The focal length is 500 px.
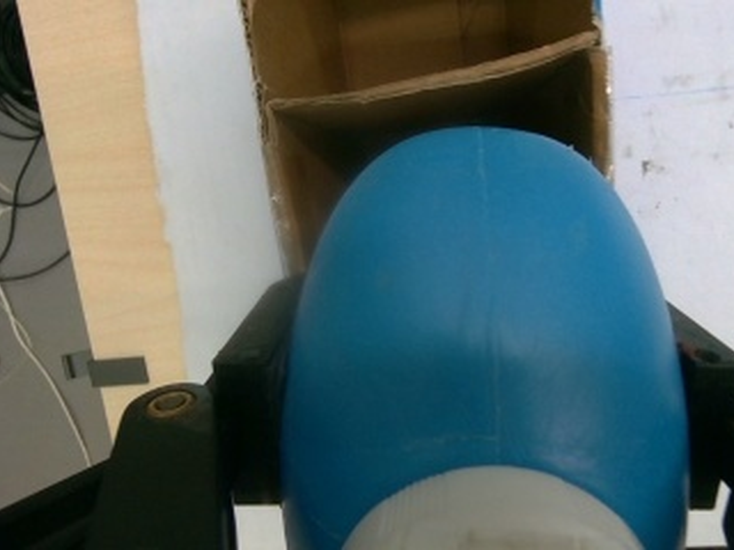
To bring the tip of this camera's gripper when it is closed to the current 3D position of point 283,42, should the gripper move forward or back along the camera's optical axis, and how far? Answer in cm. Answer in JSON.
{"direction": "forward", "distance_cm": 6.6}

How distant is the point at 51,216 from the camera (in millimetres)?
1110

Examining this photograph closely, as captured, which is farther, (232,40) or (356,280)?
(232,40)

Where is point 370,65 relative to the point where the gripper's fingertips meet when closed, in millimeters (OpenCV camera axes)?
(-16, -134, 187)

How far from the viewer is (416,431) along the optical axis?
0.206ft

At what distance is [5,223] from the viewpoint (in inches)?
44.61

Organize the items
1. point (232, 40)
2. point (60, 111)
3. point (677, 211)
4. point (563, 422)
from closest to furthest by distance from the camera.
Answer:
point (563, 422)
point (677, 211)
point (232, 40)
point (60, 111)

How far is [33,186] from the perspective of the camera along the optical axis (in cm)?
110.5

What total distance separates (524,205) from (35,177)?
1.265 meters

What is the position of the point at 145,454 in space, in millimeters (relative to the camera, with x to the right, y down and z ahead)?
(-27, 22, 63)

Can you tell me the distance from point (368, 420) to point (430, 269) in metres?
0.022

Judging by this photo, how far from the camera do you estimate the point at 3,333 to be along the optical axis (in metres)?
1.187

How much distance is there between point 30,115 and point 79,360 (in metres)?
0.886

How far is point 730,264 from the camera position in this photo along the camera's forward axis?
287 millimetres

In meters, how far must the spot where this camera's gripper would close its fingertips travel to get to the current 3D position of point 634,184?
0.236

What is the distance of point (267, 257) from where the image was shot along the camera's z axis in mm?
345

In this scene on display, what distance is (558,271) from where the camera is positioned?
70 mm

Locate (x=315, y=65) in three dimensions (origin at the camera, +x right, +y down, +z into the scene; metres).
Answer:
(-0.023, -0.094, 0.224)

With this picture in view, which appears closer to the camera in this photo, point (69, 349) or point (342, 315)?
point (342, 315)

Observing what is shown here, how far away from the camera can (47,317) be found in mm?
1160

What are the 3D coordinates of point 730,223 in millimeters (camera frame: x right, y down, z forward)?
(220, -31, 283)

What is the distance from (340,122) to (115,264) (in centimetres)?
26.2

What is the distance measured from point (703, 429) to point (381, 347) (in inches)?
2.09

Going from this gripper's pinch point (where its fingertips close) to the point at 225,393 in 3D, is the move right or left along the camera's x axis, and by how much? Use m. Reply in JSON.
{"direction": "left", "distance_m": 0.040}

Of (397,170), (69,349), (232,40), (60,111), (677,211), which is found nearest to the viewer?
(397,170)

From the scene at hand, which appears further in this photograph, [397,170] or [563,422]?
[397,170]

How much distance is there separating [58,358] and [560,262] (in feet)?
4.375
